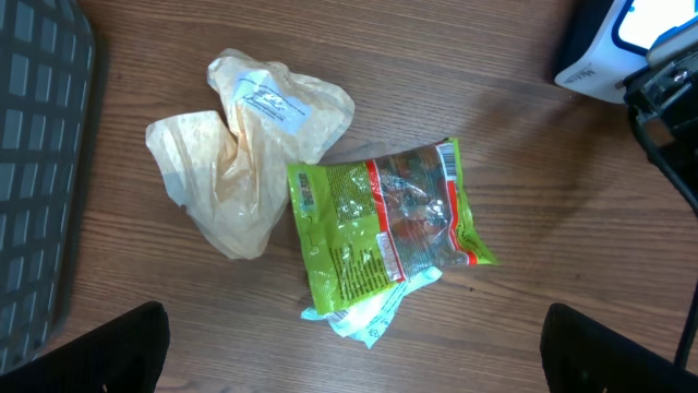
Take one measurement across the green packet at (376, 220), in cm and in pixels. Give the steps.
Physical span ≈ 17.2 cm
Edges: (301, 241), (466, 196)
Span in pixels = √((466 − 301)² + (241 − 196)²) = 171 px
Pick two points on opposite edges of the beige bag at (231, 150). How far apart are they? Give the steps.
Physical span ≈ 16.0 cm
Edges: (189, 213), (287, 69)
Span in pixels = √((287 − 189)² + (213 − 69)²) = 174 px
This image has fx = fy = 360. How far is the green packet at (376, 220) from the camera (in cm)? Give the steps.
Distance = focal length × physical span ÷ span in pixels = 360 × 17.2 ÷ 171 = 36.2 cm
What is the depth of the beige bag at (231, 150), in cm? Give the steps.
Distance = focal length × physical span ÷ span in pixels = 360 × 16.0 ÷ 174 = 33.1 cm
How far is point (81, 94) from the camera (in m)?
0.32
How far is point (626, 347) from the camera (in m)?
0.07
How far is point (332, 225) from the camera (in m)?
0.34
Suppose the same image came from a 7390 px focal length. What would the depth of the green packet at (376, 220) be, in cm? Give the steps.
Distance = focal length × physical span ÷ span in pixels = 7390 × 17.2 ÷ 171 = 743.3 cm
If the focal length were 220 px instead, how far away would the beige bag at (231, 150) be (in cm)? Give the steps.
Distance = focal length × physical span ÷ span in pixels = 220 × 16.0 ÷ 174 = 20.2 cm
